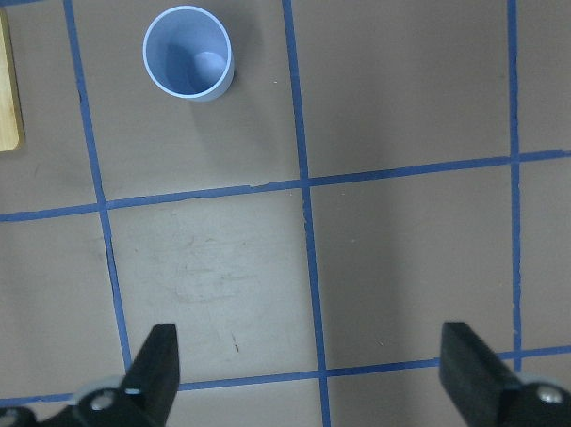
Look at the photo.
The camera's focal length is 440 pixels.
Question: Forward distance along the gripper's pointing direction, fingertips to the cup at (188, 60)?
[A] 360 mm [B] 773 mm
Answer: A

Question: Compared with the jaws, is the cup at (188, 60) on the left or the right?
[A] right [B] left
Answer: B

Question: How far vertically does the cup at (188, 60) sit from the gripper's forward line, in the gripper's own frame?
[A] 148 mm down [B] 148 mm up
Answer: B

